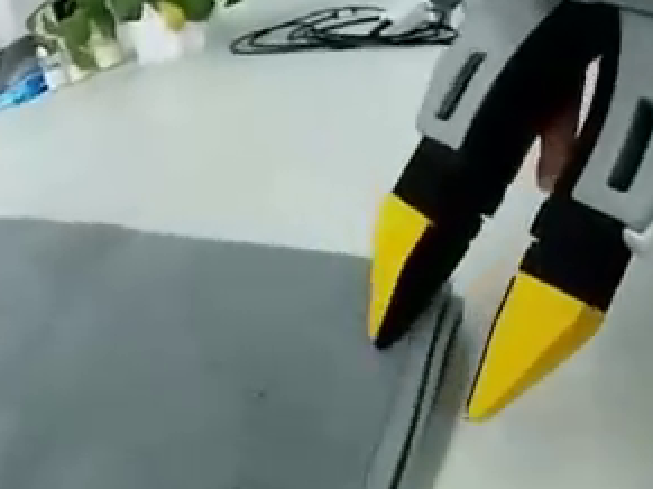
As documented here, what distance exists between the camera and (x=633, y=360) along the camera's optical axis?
16.0 centimetres

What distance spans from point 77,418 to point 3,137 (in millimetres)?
595

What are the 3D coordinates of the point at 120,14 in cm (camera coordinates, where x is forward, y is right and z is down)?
(52.7, -26.7, -31.1)

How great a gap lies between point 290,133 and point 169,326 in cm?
20.5

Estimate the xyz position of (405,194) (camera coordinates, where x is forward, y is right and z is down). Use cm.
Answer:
(15.6, 2.6, -1.7)

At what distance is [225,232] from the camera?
0.259 meters

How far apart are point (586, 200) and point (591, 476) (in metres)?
0.092

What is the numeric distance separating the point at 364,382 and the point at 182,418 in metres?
0.064

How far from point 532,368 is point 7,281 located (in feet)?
0.877

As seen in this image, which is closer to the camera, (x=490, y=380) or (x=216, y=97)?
(x=490, y=380)

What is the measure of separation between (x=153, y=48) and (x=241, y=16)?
0.838ft

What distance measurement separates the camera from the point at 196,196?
0.971 ft

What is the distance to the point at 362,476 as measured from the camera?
12.8cm

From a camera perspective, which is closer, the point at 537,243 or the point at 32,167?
the point at 537,243

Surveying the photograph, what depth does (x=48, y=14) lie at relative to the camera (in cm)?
57.7

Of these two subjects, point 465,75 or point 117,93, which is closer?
point 465,75

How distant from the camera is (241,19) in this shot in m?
0.819

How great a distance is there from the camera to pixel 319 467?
0.132 metres

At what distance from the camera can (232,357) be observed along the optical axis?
0.554 feet

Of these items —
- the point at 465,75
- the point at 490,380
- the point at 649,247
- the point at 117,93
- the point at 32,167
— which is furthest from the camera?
the point at 117,93

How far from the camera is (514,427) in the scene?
146 millimetres

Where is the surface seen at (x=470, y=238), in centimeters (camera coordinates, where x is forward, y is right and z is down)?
(15.8, 4.9, -0.3)

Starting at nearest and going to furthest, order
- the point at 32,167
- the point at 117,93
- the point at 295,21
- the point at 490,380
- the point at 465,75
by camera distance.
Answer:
the point at 490,380
the point at 465,75
the point at 32,167
the point at 117,93
the point at 295,21
